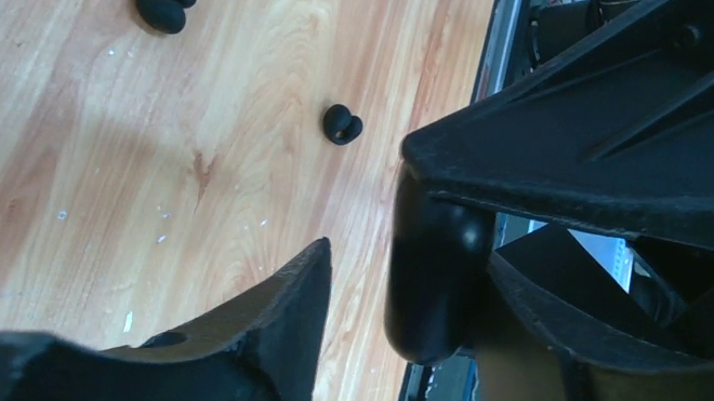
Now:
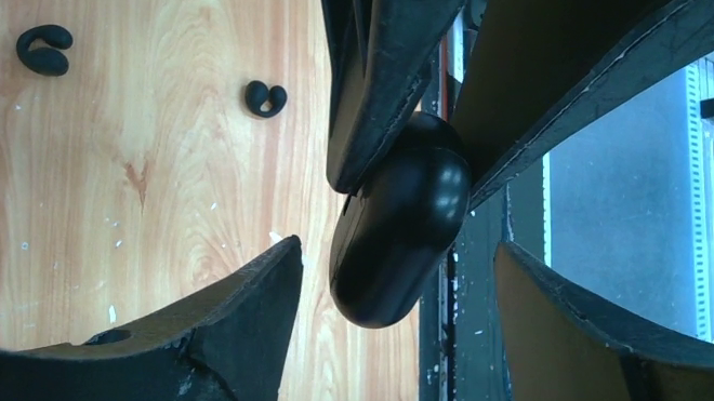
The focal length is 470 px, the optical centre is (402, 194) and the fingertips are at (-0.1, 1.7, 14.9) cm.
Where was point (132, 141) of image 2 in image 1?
[210, 127]
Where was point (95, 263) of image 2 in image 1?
[130, 256]
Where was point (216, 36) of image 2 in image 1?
[316, 47]
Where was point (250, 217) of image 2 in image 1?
[292, 243]
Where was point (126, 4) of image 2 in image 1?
out of view
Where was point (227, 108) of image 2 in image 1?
[305, 123]
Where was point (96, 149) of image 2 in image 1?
[173, 126]
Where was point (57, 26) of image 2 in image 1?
out of view
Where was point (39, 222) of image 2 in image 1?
[88, 190]
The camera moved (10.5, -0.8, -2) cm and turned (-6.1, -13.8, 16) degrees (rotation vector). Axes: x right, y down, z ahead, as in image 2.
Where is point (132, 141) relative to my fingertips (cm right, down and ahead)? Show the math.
In image 1: (210, 127)
Lens distortion: small
With the camera's turn undone = (210, 127) rotated by (6.1, 13.8, -16) degrees = (312, 120)
Disparity in x = 312 - 132 = 180 px
Pixels from centre = 312 - 402 = -90 px
Depth = (focal length * move right - pixels from centre * move ahead) / disparity = (470 * 10.5 - (-90) * (-2)) / 180 = (4935 - 180) / 180 = 4755 / 180 = 26.4 cm
Right of the camera: about -15.3 cm
Down from the camera: about -3.1 cm
From the fingertips = (right, down, depth) - fingertips = (-15.3, -3.1, 26.4) - (-0.1, 1.7, 14.9) = (-15.2, -4.8, 11.5) cm
Would closing now pinch that exact spot? no
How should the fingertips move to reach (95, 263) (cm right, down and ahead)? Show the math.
In image 1: (130, 256)
Lens distortion: small
With the camera's turn undone = (130, 256) rotated by (6.1, 13.8, -16) degrees = (284, 252)
Disparity in x = 284 - 95 = 189 px
Pixels from centre = 284 - 402 = -118 px
Depth = (focal length * move right - pixels from centre * move ahead) / disparity = (470 * 10.5 - (-118) * (-2)) / 189 = (4935 - 236) / 189 = 4699 / 189 = 24.9 cm
Right of the camera = (x - centre x) * depth / focal length = (95 - 402) * 24.9 / 470 = -16.3 cm
Down from the camera = (y - centre y) * depth / focal length = (263 - 194) * 24.9 / 470 = 3.7 cm
From the fingertips = (right, down, depth) - fingertips = (-16.3, 3.7, 24.9) - (-0.1, 1.7, 14.9) = (-16.2, 2.0, 10.0) cm
Would closing now pinch that exact spot? no
